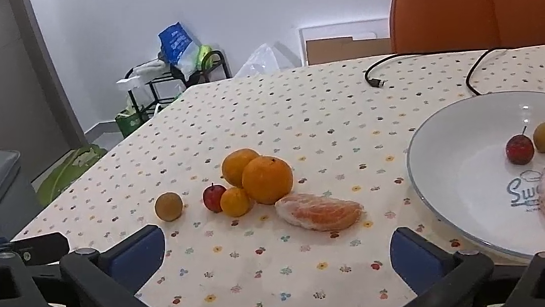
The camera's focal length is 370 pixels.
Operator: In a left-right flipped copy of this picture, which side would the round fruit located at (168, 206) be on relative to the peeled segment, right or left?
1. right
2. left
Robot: 1. right
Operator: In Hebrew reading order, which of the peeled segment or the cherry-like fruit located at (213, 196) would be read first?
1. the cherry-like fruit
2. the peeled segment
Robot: 2. the peeled segment
